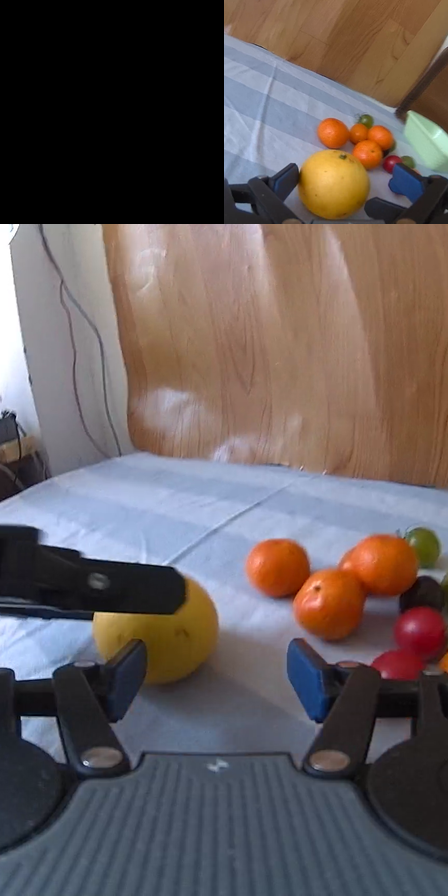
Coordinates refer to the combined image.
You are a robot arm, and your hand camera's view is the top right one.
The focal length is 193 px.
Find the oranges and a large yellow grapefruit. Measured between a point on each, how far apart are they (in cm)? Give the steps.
Oranges: pixel (367, 153), depth ≈ 24.0 cm
Large yellow grapefruit: pixel (333, 184), depth ≈ 13.2 cm
Offset in the image plane ≈ 3.4 cm
Depth offset = 24.0 - 13.2 = 10.8 cm
Straight-line distance = sqrt(offset in the image plane^2 + depth offset^2) = sqrt(3.4^2 + 10.8^2) = 11.3 cm
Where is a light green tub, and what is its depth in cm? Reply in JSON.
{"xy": [434, 148], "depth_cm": 36.1}
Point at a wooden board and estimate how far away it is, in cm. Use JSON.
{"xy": [331, 8], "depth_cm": 40.1}
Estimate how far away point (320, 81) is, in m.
0.441
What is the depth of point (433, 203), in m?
0.070
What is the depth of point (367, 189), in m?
0.147
